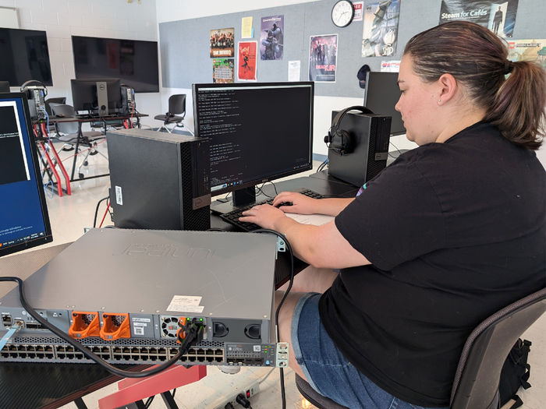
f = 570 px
wondering how long the black headphones near column 341, row 135 is
0.19 m
Estimate how far from the lens the black keyboard is.
1.62 m
Checking: how far is the black headphones near column 341, row 135 from my camera right now?
2.16 m
